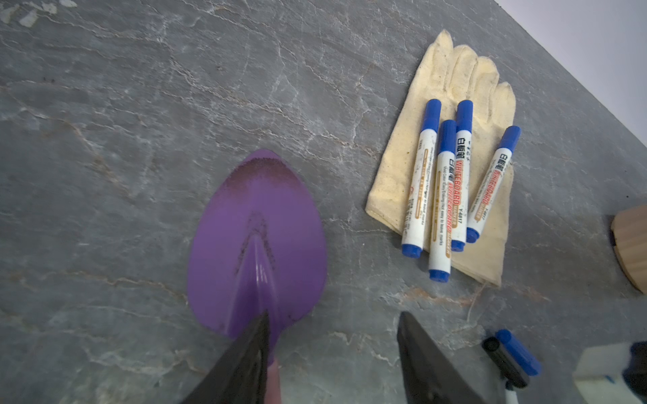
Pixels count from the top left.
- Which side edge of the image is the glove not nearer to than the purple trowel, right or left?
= left
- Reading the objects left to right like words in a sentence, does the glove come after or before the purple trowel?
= after
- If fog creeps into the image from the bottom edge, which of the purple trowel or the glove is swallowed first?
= the purple trowel
